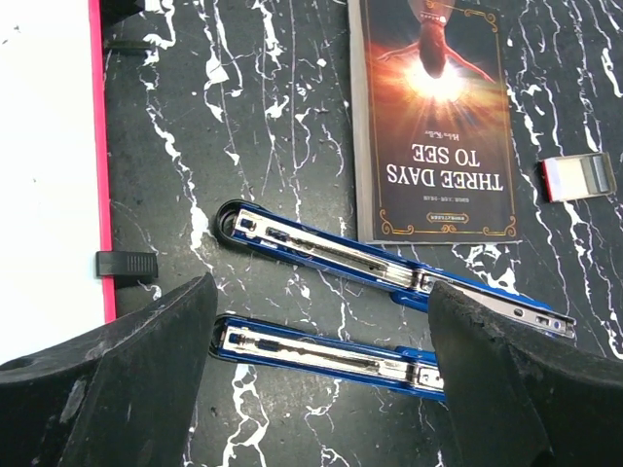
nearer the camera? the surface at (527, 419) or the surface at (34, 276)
The surface at (527, 419)
